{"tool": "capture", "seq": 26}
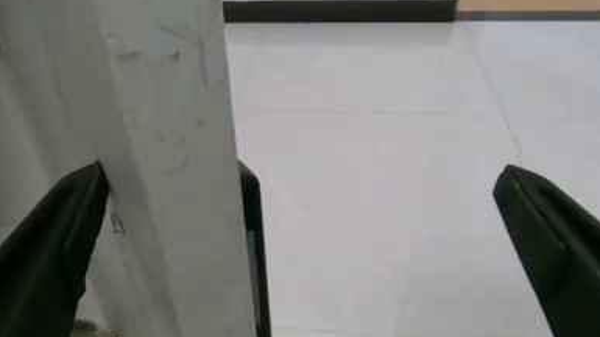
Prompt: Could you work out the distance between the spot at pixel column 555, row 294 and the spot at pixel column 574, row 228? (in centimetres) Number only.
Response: 1.4

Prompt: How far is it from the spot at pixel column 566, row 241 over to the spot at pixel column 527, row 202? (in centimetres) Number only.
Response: 1.6

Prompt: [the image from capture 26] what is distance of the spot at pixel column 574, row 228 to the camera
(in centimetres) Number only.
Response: 10.8

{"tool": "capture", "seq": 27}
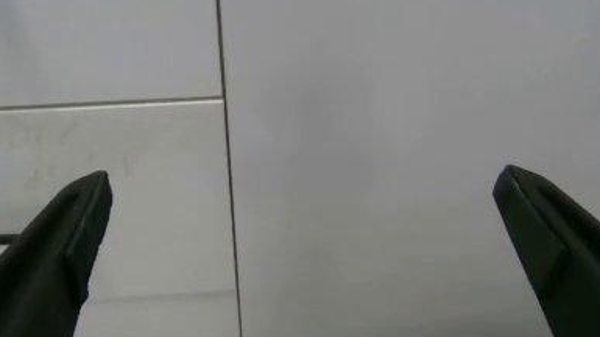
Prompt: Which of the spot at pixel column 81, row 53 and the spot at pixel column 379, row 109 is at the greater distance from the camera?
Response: spot at pixel column 379, row 109

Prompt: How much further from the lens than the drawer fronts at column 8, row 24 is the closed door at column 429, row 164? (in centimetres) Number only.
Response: 11.5

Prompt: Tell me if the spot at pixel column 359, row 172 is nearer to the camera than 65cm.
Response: yes

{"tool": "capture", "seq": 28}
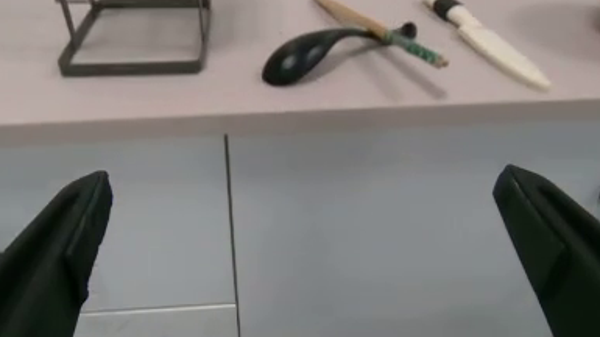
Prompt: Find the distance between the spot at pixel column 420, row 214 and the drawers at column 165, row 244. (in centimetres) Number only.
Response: 23.2

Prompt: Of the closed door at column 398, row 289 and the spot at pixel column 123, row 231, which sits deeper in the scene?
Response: closed door at column 398, row 289

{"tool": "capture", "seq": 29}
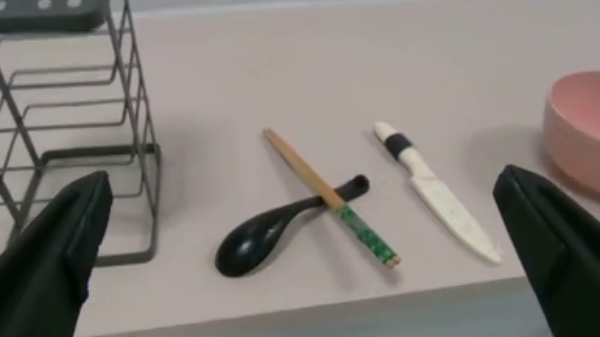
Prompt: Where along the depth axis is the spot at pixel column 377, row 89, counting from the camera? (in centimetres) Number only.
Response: 62.9

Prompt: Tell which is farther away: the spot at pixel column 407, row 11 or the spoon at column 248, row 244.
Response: spot at pixel column 407, row 11

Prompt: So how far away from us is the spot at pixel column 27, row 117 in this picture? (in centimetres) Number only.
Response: 55.3

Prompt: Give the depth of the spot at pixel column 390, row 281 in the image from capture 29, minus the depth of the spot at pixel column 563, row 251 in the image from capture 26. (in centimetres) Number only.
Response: 28.2

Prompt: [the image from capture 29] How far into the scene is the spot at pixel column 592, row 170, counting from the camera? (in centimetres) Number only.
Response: 44.4

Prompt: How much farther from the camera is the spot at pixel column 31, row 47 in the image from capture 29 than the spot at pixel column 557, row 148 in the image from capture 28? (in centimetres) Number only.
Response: 26.4

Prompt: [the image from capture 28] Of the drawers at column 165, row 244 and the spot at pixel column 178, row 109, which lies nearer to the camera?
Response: spot at pixel column 178, row 109

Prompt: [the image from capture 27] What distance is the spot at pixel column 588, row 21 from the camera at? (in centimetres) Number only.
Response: 39.0

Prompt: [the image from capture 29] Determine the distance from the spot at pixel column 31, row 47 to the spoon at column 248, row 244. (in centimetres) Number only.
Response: 52.0

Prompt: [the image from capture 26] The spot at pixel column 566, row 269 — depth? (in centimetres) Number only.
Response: 10.2

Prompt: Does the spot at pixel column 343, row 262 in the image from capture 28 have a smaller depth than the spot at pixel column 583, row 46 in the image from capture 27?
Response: no

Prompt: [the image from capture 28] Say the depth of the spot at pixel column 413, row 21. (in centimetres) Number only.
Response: 52.1

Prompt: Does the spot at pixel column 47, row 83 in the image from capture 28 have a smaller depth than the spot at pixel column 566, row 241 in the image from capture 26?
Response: no

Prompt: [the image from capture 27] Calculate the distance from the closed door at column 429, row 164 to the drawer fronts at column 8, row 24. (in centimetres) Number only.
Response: 33.5

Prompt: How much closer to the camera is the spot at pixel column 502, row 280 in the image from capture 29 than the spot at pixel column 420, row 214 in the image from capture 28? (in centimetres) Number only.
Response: 7.9

